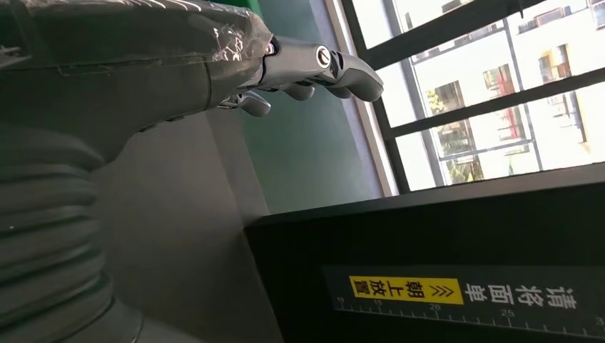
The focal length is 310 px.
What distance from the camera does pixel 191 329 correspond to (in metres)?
0.258

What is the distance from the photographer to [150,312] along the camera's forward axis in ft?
0.768

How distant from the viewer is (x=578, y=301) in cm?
17.3

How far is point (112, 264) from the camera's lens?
0.218 metres
